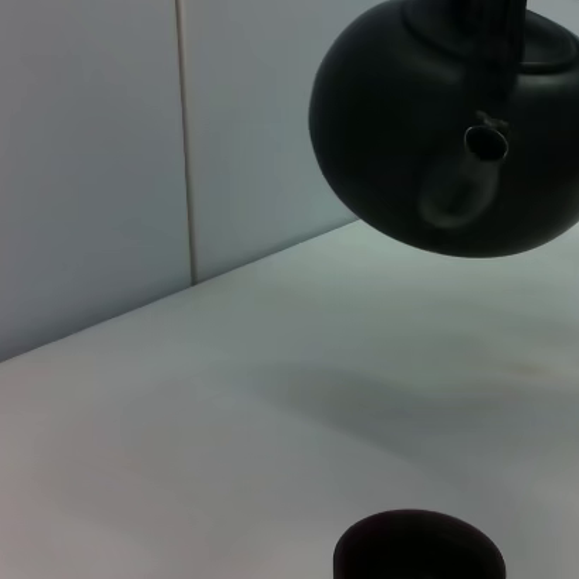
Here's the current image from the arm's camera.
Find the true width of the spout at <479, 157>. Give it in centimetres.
2.3 cm
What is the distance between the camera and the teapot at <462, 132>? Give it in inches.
11.6 in
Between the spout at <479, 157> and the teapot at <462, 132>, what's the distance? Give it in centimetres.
1.0 cm
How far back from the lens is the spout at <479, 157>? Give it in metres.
0.294 m
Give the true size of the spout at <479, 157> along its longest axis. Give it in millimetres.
40 mm
